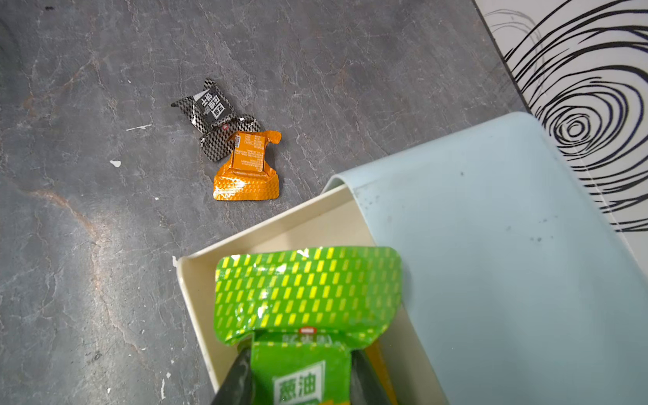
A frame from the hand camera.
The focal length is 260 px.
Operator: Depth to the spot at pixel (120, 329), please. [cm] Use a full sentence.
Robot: The spot at pixel (120, 329) sits 20.6 centimetres from the camera.
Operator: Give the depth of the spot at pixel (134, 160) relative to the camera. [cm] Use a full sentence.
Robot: In this image, the depth of the spot at pixel (134, 160) is roughly 25.4 centimetres.
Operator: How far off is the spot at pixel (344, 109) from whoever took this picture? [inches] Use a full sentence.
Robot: The distance from the camera to the spot at pixel (344, 109) is 13.7 inches.
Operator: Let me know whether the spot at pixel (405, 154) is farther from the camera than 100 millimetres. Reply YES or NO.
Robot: YES.
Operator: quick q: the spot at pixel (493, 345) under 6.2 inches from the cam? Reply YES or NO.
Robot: YES.
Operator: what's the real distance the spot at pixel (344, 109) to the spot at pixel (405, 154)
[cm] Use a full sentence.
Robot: A string stretched from the spot at pixel (344, 109) to the spot at pixel (405, 154) would measure 22.7 centimetres.
